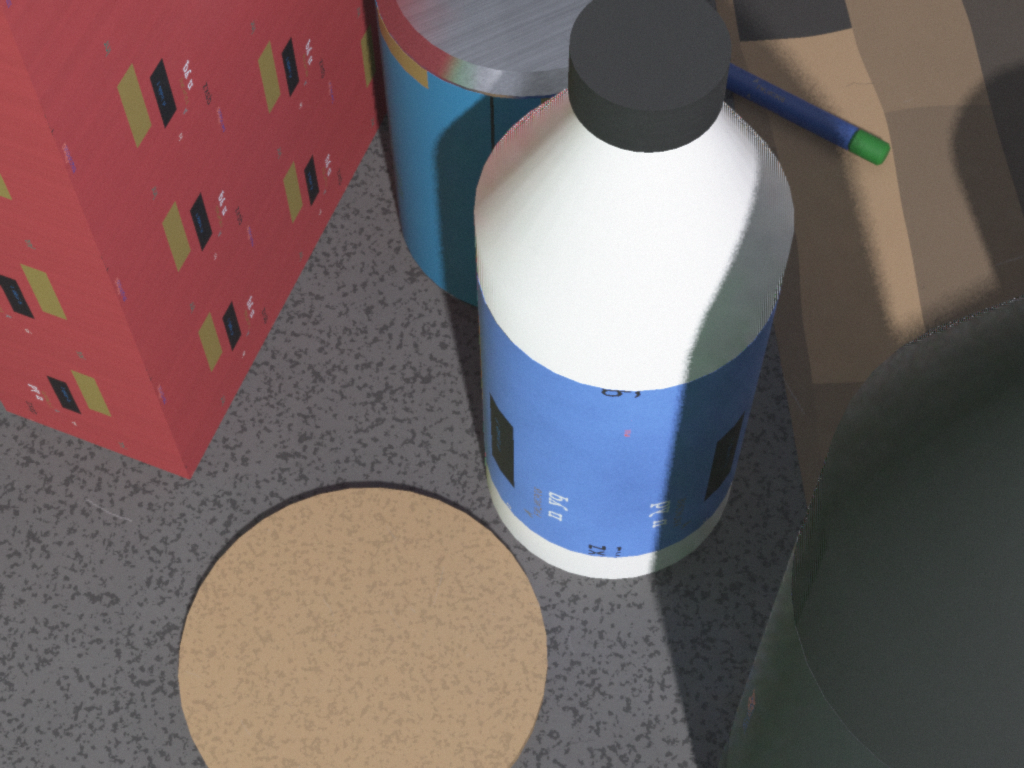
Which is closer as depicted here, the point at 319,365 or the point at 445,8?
the point at 445,8

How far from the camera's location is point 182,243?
1.379 ft

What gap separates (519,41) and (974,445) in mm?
204

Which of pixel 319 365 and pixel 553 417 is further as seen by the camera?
pixel 319 365

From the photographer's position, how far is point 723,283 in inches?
13.94

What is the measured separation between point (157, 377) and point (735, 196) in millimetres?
161

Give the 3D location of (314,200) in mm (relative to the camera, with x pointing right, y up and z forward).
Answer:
(-56, 52, 502)

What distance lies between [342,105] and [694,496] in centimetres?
15.5

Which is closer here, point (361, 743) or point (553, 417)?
point (553, 417)

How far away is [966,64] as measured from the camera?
1.795 feet

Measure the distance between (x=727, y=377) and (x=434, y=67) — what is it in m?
0.103

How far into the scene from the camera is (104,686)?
454 mm

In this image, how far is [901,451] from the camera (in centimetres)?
25.6

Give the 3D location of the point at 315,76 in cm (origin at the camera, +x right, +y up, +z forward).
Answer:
(-5.2, 8.2, 46.9)

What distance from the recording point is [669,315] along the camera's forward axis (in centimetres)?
35.3

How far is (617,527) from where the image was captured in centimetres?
43.7

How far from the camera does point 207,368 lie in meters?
0.465

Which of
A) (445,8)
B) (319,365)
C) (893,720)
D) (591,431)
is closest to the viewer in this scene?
(893,720)

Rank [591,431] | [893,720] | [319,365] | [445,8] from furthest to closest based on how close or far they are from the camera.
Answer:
[319,365] > [445,8] > [591,431] > [893,720]

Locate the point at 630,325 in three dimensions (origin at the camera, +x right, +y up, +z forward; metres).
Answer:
(0.024, 0.012, 0.354)

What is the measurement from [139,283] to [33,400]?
0.088 metres

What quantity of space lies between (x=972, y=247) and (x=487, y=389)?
6.88 inches

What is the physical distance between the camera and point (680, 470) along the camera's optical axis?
0.414 metres
